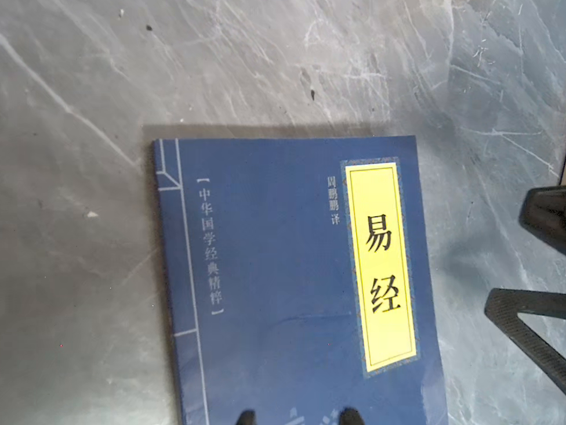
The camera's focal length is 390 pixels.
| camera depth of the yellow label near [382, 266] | 19.3 cm. |
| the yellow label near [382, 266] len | 9.3 cm. |
